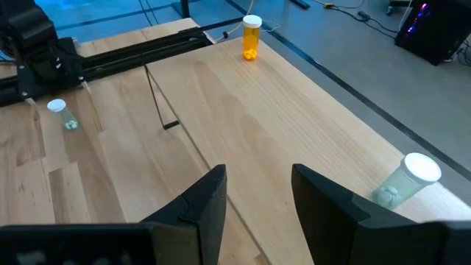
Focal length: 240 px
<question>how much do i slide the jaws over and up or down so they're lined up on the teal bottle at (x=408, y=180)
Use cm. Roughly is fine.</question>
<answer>Right by 12 cm, down by 5 cm</answer>
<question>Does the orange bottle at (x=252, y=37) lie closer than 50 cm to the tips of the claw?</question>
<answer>Yes</answer>
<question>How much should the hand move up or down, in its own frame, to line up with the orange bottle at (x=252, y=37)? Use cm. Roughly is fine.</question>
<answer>Up by 7 cm</answer>
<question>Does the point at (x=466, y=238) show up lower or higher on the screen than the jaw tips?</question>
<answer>Lower</answer>
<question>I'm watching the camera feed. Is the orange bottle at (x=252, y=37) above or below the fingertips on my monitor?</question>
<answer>Above</answer>
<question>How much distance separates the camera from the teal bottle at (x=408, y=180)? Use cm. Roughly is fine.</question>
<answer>19 cm</answer>
